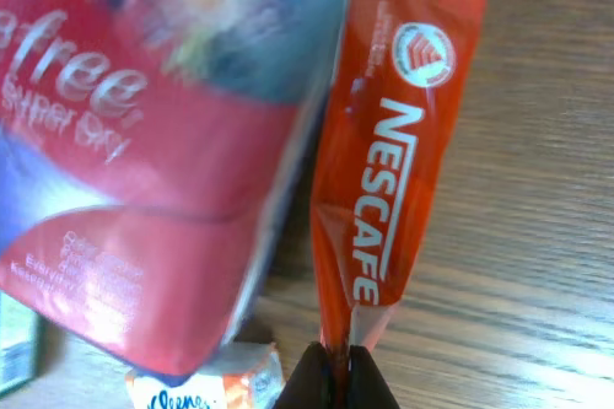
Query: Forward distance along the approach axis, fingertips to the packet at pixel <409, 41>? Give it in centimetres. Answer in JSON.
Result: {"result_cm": 5.2}
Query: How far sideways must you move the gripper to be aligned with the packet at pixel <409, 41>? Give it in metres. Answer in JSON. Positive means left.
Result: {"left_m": -0.021}
